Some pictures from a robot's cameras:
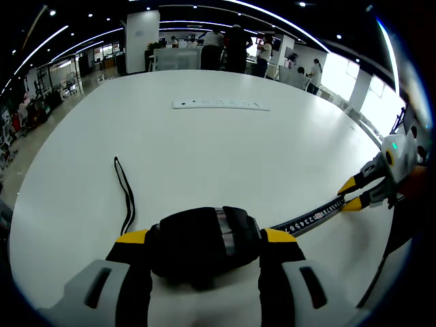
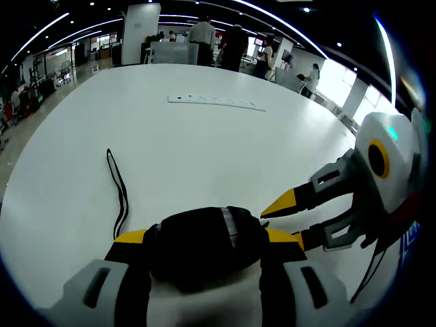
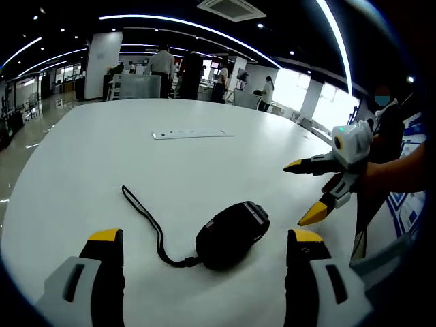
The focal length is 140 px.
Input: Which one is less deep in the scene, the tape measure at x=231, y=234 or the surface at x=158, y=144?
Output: The tape measure at x=231, y=234
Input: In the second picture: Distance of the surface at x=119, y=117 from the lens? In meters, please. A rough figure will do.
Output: 0.25 m
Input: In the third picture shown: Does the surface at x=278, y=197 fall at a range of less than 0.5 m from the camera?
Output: Yes
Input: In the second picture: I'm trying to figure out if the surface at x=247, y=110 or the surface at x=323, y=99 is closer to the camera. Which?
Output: The surface at x=247, y=110
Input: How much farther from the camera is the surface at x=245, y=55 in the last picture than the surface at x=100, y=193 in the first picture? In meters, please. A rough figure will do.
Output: 4.69 m
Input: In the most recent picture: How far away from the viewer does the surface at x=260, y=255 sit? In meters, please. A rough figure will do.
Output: 0.18 m
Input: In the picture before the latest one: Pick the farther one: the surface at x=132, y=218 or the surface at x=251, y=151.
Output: The surface at x=251, y=151
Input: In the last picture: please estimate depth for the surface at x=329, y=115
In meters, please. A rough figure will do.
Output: 3.78 m
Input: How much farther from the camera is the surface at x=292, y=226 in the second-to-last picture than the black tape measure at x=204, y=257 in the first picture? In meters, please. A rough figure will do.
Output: 0.10 m
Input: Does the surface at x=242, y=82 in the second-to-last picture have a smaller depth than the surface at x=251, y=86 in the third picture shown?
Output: Yes
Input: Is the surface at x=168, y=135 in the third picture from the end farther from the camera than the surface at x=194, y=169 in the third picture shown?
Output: No
